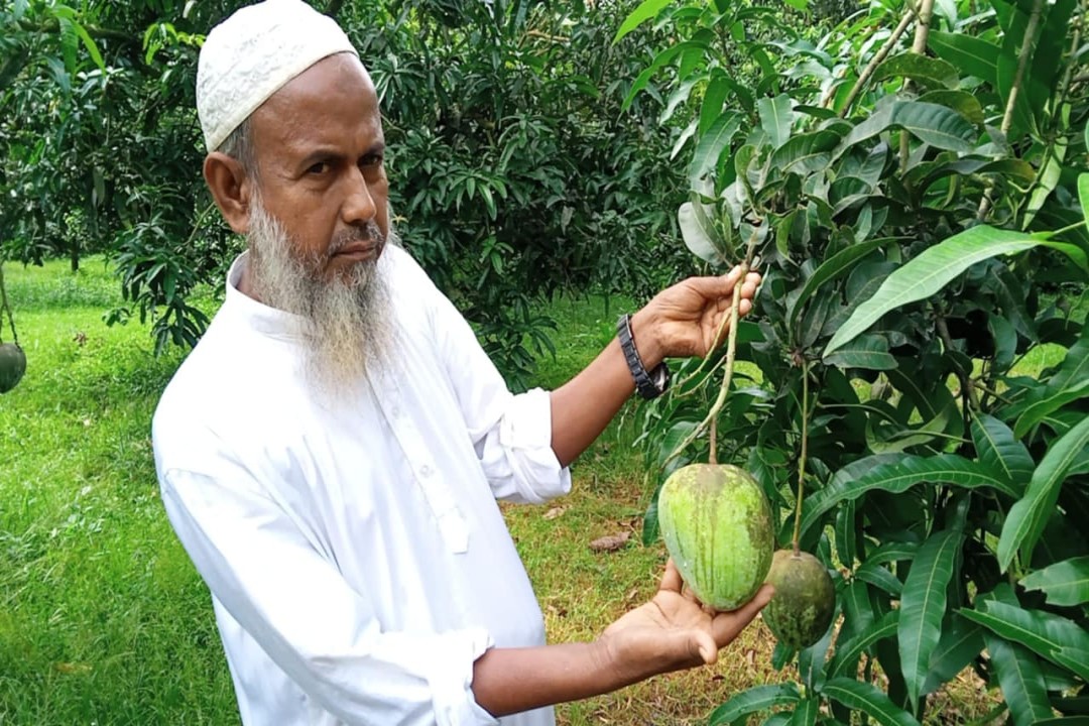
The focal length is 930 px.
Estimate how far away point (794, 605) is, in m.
1.024
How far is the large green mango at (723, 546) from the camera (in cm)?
94.2
